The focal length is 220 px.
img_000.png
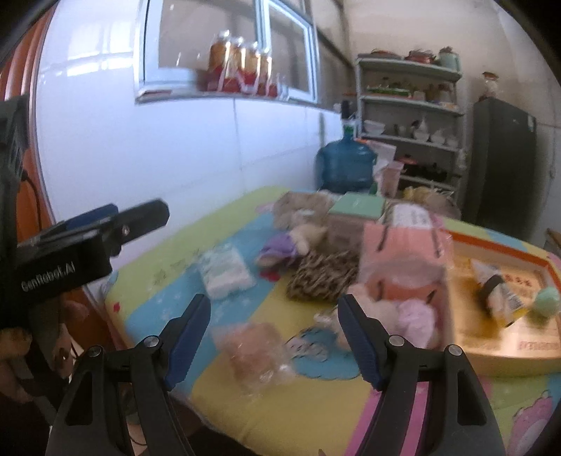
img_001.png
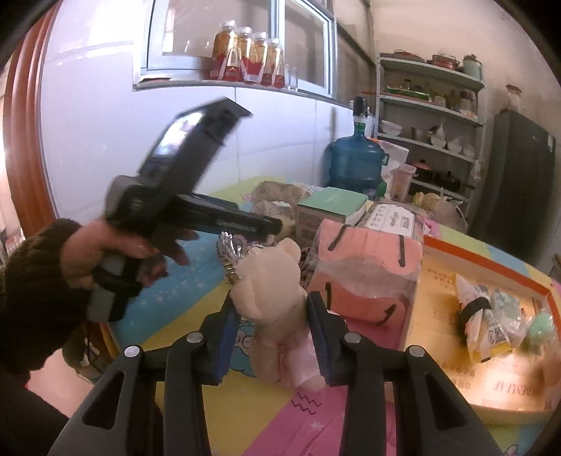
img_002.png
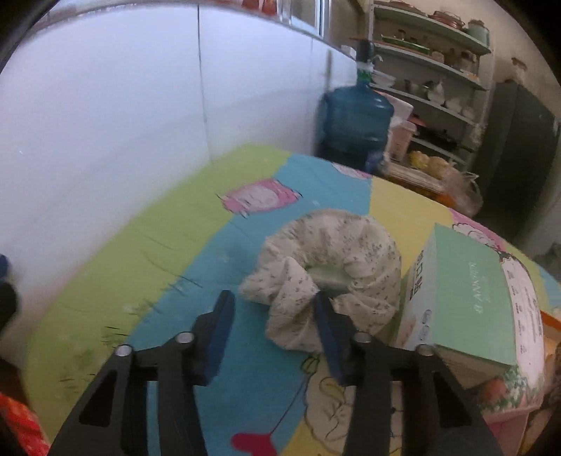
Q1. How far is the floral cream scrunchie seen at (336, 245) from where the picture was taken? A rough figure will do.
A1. Around 0.13 m.

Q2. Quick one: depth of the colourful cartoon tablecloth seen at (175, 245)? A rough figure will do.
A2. 0.19 m, roughly.

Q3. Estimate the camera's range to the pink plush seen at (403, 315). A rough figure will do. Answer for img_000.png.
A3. Looks like 0.15 m.

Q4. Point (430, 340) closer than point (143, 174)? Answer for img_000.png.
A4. yes

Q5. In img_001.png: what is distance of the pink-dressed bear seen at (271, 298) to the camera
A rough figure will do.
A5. Roughly 0.10 m from the viewpoint.

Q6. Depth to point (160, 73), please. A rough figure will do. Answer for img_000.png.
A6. Approximately 0.32 m.

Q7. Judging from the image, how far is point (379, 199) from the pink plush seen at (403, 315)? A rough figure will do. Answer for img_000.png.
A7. My estimate is 0.19 m.

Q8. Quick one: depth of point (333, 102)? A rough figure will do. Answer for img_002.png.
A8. Estimated at 0.64 m.

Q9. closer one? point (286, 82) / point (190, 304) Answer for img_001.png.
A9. point (190, 304)

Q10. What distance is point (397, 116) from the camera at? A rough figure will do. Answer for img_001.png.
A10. Depth: 1.57 m.

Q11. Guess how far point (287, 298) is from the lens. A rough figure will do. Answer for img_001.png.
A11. Roughly 0.11 m from the viewpoint.

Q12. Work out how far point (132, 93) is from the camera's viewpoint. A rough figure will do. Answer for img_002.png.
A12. About 0.15 m from the camera.

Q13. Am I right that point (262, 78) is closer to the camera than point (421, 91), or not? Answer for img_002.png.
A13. yes

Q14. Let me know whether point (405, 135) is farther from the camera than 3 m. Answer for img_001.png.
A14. no

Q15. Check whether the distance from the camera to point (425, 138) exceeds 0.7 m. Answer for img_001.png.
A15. yes

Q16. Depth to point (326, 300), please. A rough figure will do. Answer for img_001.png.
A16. It's 0.18 m away.

